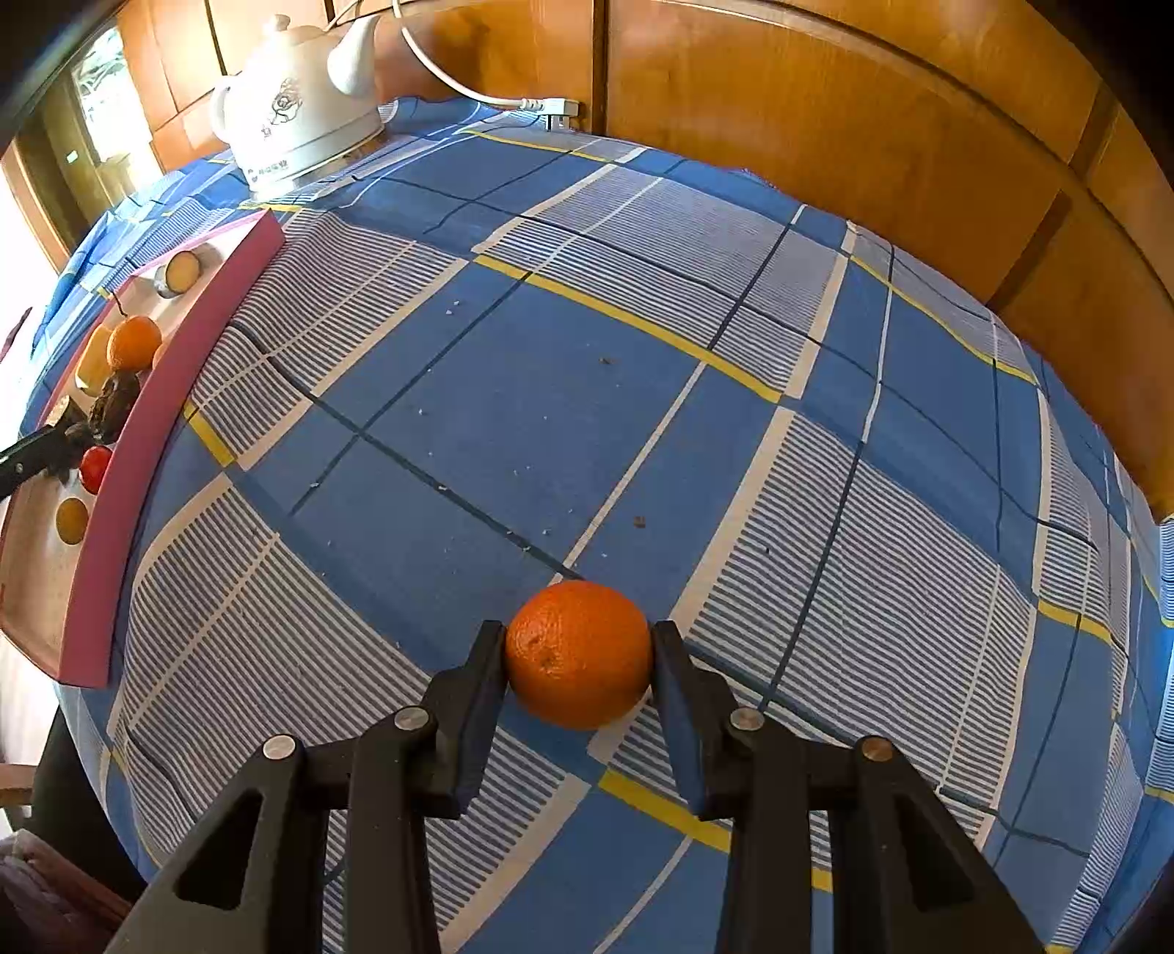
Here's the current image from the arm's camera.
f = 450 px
Estimate the camera's range to the orange @ (x=577, y=643). Write numbers in words.
=> ten centimetres
Give your best guess for how wide the orange @ (x=577, y=643) is. Write numbers in words.
=> four centimetres
How far is the blue checked cloth from where the picture was taken? Write numbers in words.
=> eighteen centimetres
